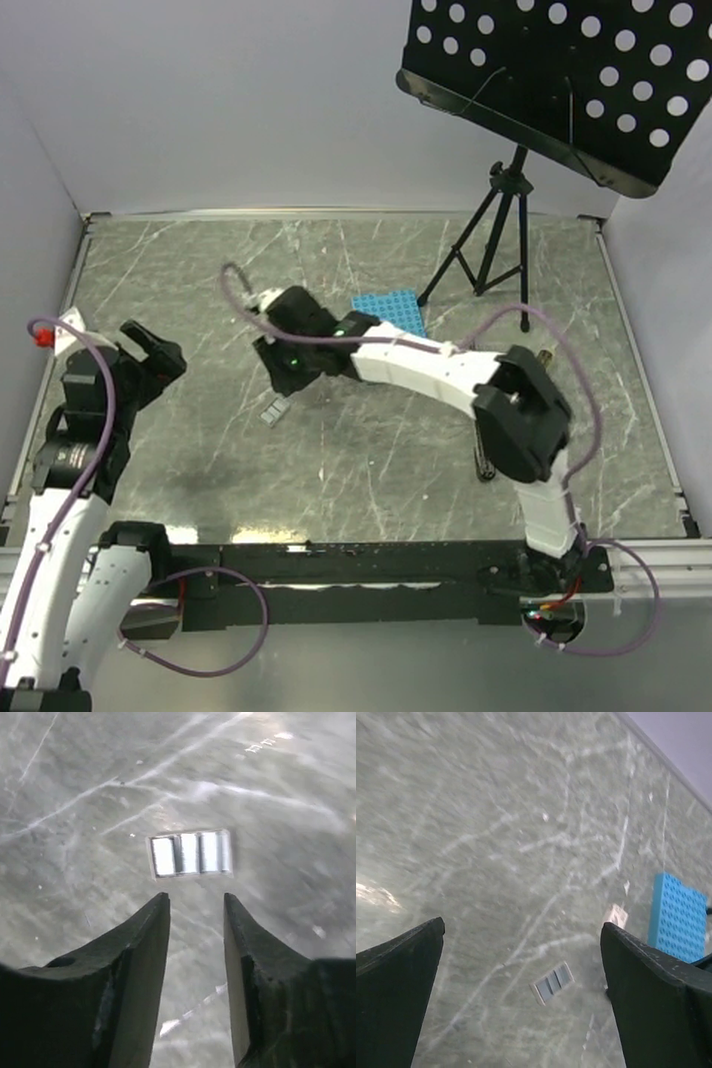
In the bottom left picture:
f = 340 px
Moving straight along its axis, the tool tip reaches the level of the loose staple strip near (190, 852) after seven centimetres.
